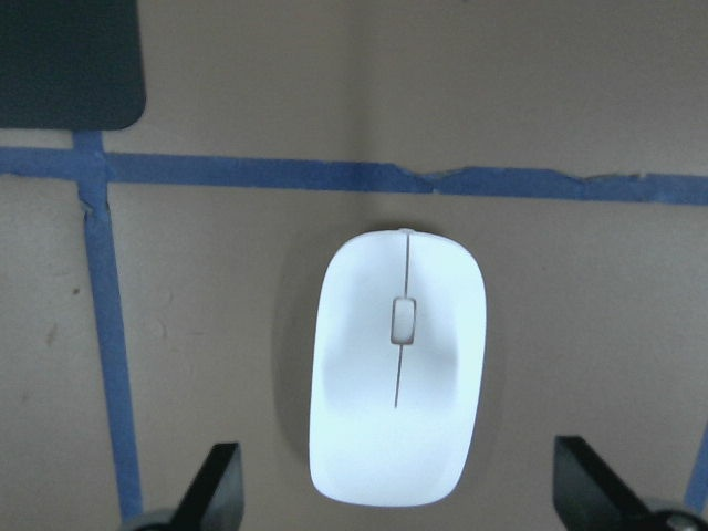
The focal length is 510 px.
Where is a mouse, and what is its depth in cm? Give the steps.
Pixel: (402, 310)
Opposite edges: (314, 361), (481, 374)
Span in the image = √((481 - 314)² + (374 - 361)²) = 168 px
Physical span ≈ 5.7 cm
Depth = focal length · physical span / span in the image = 510 · 5.7 / 168 = 17.3 cm
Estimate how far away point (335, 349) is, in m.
0.172
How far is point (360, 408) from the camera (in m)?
0.178
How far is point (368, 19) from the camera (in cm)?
16.0
